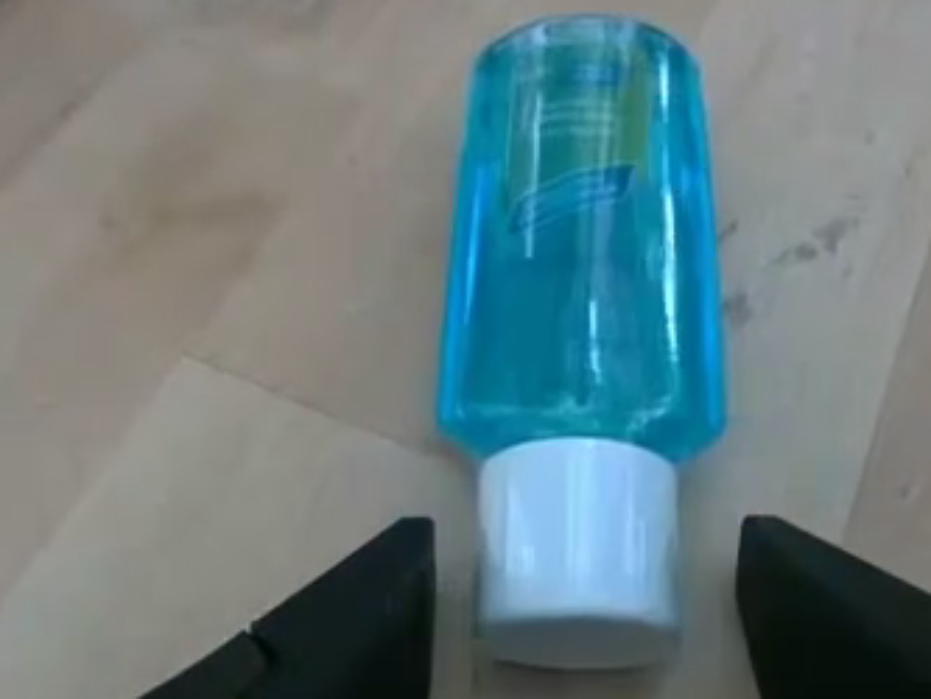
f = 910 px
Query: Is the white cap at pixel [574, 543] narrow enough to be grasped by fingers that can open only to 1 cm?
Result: Nope.
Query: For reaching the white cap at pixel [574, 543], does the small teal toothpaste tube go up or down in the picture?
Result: Down.
